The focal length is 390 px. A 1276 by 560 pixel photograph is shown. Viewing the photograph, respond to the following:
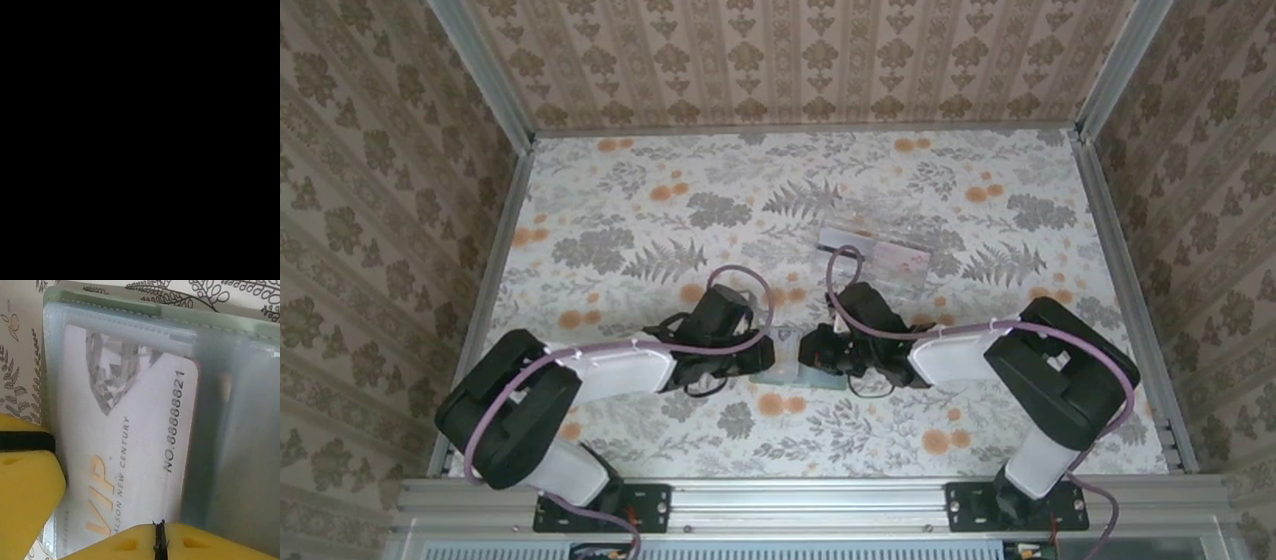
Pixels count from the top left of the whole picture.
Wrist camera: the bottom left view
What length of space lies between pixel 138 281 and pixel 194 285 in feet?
0.07

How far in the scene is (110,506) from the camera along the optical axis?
11.9 cm

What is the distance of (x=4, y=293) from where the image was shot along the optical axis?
17.0cm

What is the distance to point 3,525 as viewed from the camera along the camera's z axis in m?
0.11

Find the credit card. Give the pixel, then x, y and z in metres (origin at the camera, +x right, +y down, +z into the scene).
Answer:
(128,443), at (-0.003, 0.006, 0.107)

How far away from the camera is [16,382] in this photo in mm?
173

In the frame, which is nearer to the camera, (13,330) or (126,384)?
(126,384)

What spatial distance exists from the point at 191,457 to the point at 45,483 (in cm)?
5.2

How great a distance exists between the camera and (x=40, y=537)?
178 millimetres

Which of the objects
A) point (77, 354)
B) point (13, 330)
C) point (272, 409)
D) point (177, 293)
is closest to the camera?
point (272, 409)

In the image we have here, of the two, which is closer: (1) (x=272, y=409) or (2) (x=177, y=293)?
(1) (x=272, y=409)

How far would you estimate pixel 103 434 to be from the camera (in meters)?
0.12

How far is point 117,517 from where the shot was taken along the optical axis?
117 millimetres

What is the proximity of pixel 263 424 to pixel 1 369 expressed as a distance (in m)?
0.14

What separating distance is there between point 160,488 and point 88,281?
7.0cm

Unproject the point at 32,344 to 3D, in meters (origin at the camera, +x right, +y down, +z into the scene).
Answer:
(-0.043, -0.031, 0.158)

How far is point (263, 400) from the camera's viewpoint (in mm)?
80

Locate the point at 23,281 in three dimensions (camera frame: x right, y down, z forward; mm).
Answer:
(-47, -56, 156)
